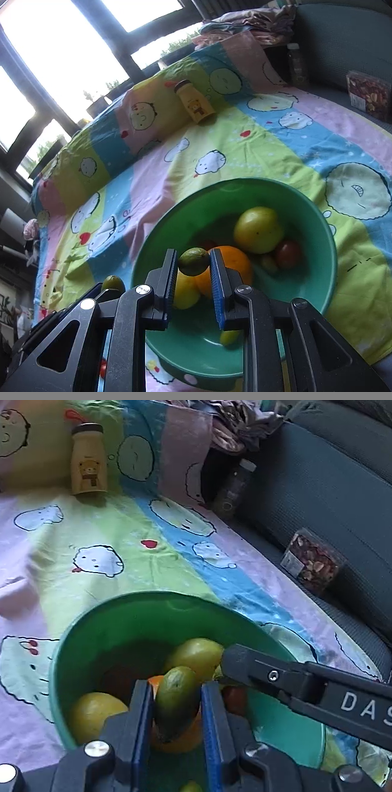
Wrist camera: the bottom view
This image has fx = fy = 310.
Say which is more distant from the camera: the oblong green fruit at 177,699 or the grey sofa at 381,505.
grey sofa
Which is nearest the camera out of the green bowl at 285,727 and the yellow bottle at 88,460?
green bowl
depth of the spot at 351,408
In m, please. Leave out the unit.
0.765
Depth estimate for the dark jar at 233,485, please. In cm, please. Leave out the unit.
73.2
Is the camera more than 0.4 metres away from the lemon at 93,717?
no
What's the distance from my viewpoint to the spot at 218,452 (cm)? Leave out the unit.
74.9
